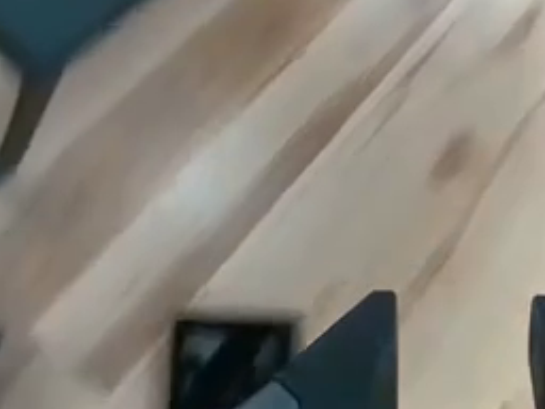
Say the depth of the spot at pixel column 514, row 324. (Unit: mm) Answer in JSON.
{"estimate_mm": 410}
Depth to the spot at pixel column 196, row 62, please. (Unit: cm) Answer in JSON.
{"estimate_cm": 36.0}
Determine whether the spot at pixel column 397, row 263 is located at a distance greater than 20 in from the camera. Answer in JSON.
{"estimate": false}
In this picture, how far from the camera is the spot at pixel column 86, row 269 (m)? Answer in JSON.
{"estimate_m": 0.324}
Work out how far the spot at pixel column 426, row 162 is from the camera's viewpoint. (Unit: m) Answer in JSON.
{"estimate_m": 0.405}
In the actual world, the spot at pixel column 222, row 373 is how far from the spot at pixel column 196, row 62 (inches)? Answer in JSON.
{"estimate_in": 6.0}
